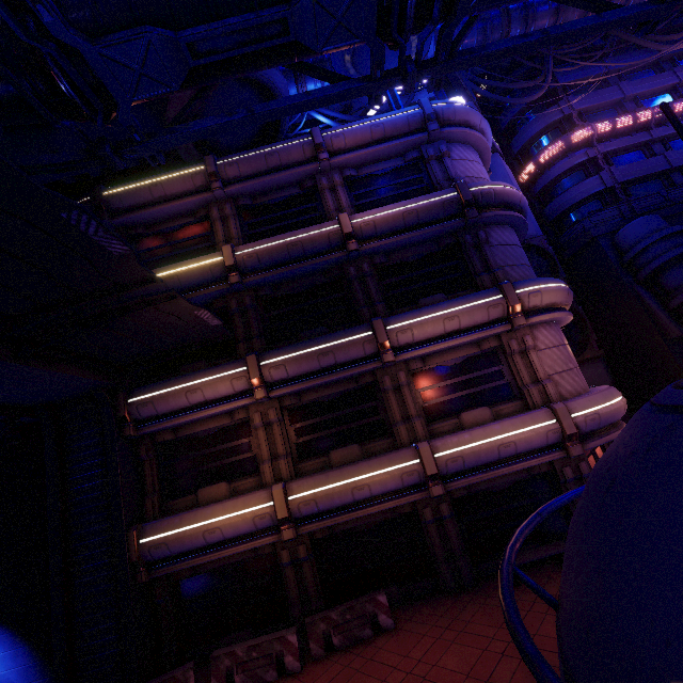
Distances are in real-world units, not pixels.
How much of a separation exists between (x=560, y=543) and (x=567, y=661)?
9.90 meters

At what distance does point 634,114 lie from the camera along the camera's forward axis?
91.1 ft

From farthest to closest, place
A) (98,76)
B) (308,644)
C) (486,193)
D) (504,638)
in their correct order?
(486,193), (308,644), (504,638), (98,76)

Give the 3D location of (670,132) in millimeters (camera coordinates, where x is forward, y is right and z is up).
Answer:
(27875, 26873, 17030)

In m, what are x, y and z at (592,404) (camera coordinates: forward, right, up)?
(11.71, 8.62, -2.18)

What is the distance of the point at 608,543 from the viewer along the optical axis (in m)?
2.71

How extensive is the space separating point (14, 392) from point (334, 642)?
11.9 m

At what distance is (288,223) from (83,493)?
42.2ft

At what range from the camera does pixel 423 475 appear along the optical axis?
37.1ft

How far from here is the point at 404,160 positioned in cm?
1580

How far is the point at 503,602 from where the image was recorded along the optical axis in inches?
121

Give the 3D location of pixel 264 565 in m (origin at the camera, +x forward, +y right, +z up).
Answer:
(11.95, -2.71, -7.82)

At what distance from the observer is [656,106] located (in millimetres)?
28625

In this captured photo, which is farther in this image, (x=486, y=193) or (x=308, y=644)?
(x=486, y=193)

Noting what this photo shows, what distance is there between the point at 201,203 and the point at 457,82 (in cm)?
1330

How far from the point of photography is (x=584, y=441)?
1170cm

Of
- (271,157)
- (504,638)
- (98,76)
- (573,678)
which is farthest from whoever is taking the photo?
(271,157)

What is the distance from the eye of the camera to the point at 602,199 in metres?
27.7

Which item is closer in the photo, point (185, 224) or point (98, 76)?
point (98, 76)

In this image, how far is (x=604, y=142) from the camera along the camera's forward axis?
2833 cm

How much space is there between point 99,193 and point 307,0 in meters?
14.6

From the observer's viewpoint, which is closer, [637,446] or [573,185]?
[637,446]

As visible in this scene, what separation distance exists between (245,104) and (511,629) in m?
19.2
